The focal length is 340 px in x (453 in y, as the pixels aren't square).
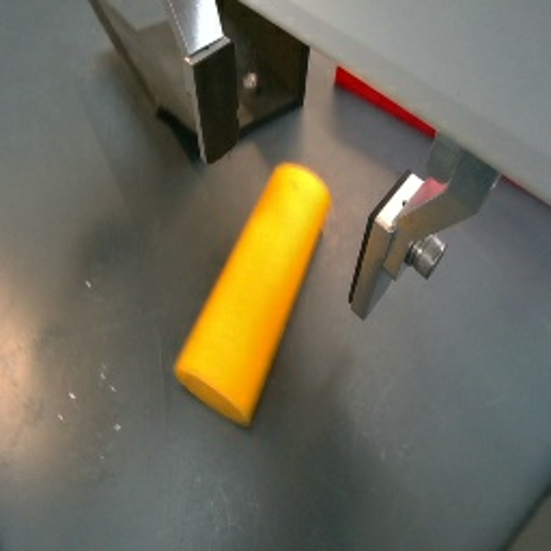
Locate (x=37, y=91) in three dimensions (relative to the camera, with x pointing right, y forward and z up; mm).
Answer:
(-164, 236, 98)

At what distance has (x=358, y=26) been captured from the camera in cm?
6.4

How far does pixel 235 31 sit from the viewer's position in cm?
26.6

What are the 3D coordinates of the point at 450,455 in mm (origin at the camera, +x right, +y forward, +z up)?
(77, 141, -57)

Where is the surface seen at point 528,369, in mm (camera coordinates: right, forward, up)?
(124, 159, -34)

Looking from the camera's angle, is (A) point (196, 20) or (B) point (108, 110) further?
(B) point (108, 110)

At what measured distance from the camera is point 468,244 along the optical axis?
191 millimetres

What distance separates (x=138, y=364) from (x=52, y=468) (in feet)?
0.14

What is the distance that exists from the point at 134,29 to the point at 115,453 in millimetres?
236

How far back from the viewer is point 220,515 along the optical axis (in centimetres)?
12.9

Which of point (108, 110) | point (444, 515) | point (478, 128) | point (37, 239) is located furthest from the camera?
point (108, 110)

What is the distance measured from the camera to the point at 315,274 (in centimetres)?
17.8

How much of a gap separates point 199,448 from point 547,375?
0.16 m

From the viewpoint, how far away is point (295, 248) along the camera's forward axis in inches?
6.27

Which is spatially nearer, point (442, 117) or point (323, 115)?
point (442, 117)

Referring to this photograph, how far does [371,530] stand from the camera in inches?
5.04

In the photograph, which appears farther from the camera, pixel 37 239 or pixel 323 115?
pixel 323 115

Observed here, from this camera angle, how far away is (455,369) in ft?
0.52

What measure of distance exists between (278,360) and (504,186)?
0.17m

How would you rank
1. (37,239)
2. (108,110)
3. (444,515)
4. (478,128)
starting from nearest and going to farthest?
(478,128) < (444,515) < (37,239) < (108,110)

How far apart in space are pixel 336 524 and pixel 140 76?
192 millimetres

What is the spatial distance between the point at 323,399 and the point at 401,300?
59mm

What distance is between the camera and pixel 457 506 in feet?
0.44
